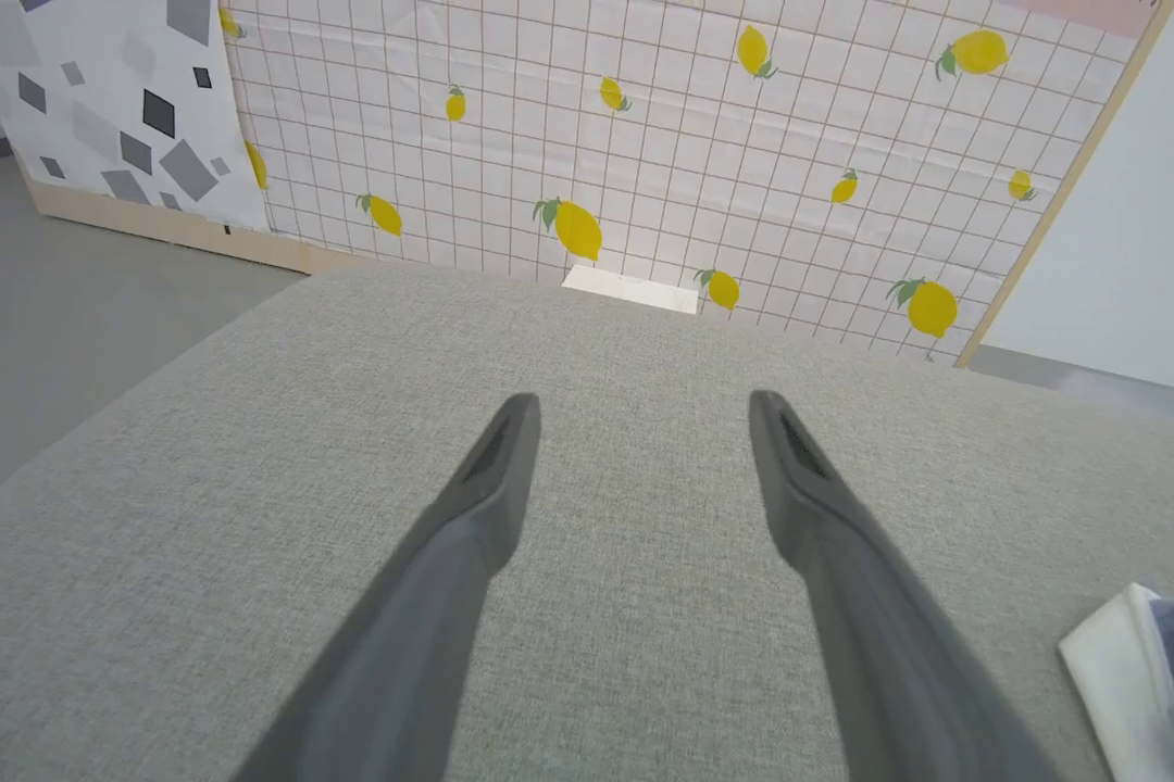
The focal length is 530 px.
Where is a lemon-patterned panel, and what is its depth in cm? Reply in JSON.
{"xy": [691, 130], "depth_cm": 76.3}
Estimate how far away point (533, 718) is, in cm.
15.6
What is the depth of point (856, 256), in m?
0.829
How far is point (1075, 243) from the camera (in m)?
0.923
